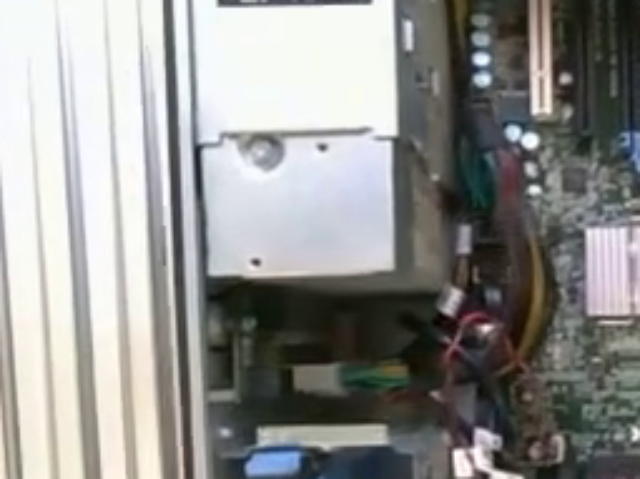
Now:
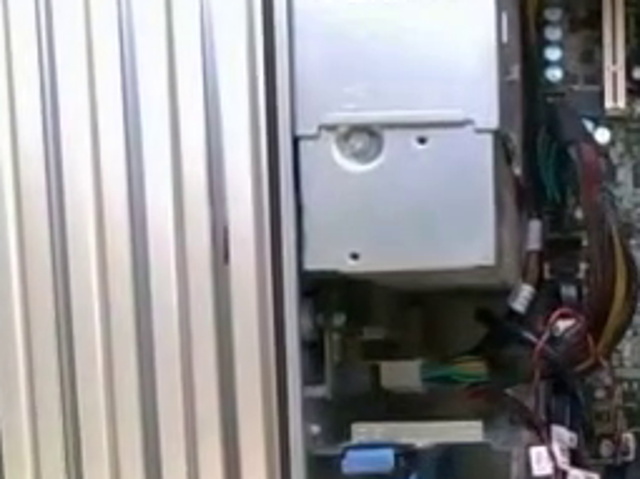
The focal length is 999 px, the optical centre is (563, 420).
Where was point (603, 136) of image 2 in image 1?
[531, 141]
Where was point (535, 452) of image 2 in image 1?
[457, 455]
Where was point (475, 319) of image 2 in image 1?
[398, 323]
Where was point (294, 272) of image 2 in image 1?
[198, 277]
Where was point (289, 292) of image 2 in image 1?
[192, 297]
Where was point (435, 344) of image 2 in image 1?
[366, 348]
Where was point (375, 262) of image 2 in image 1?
[277, 268]
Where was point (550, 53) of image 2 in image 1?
[479, 59]
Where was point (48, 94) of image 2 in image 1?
out of view
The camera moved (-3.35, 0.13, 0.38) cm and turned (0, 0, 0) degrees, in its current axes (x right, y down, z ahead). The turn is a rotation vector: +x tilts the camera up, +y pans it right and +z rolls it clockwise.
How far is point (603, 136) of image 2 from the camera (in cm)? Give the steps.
Same point in image 1: (531, 141)
Lens distortion: small
Corrected for the turn = (531, 141) rotated by (0, 0, 0) degrees = (531, 141)
Shift in x = 531 - 603 = -72 px
Pixels from centre = 531 - 563 = -32 px
Depth = (focal length * move right - pixels from centre * move ahead) / shift = (999 * (-3.35) - (-32) * 0.38) / (-72) = (-3346.65 - (-12.16)) / (-72) = -3334.49 / (-72) = 46.3 cm
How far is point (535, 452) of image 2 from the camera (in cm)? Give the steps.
Same point in image 1: (457, 455)
Lens distortion: small
Corrected for the turn = (457, 455) rotated by (0, 0, 0) degrees = (457, 455)
Shift in x = 457 - 535 = -78 px
Pixels from centre = 457 - 563 = -106 px
Depth = (focal length * move right - pixels from centre * move ahead) / shift = (999 * (-3.35) - (-106) * 0.38) / (-78) = (-3346.65 - (-40.28)) / (-78) = -3306.37 / (-78) = 42.4 cm
